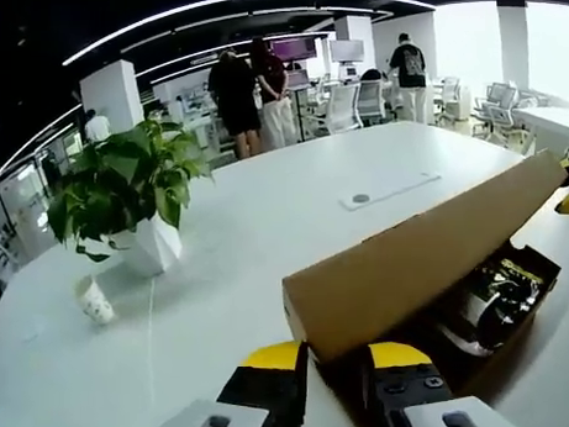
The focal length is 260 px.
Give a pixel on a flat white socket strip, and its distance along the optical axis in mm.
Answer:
(393, 188), 596 mm

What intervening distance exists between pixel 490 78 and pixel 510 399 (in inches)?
216.35

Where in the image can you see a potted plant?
(125, 185)

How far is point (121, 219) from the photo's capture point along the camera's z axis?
1.292ft

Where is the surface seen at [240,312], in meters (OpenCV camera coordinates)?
(-0.072, 0.148, 0.373)

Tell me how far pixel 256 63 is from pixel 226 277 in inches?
110.23

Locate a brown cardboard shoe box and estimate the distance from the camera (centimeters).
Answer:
(514, 327), 15.7 centimeters

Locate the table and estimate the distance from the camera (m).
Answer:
[242,253], 0.503 m

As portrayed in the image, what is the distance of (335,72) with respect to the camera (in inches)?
154.98

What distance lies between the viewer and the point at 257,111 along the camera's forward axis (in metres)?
2.789

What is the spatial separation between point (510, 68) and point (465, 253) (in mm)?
5446

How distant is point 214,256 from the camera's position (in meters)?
0.515

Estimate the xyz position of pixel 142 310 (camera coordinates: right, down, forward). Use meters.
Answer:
(-0.279, 0.174, 0.420)

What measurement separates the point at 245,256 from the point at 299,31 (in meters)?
7.430

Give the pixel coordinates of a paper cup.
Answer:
(91, 299)

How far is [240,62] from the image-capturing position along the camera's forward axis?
247.8 centimetres

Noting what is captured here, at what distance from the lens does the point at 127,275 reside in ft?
1.728

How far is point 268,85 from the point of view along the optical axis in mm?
2624

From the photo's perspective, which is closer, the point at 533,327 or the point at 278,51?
the point at 533,327

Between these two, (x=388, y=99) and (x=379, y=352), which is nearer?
(x=379, y=352)

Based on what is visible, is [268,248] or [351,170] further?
[351,170]

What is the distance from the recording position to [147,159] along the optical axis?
42.2 centimetres
